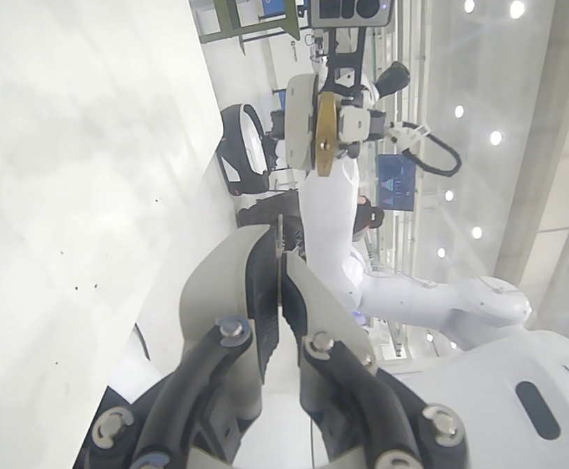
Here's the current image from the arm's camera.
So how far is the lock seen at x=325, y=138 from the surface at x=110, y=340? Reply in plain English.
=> ~238 mm
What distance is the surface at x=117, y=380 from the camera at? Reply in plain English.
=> Maybe 640 mm.
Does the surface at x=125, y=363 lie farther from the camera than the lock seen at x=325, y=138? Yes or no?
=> yes
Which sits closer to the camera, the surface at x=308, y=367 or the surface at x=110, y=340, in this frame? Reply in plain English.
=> Should be the surface at x=308, y=367.
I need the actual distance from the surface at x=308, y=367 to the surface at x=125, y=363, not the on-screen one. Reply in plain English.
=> They're about 729 mm apart.
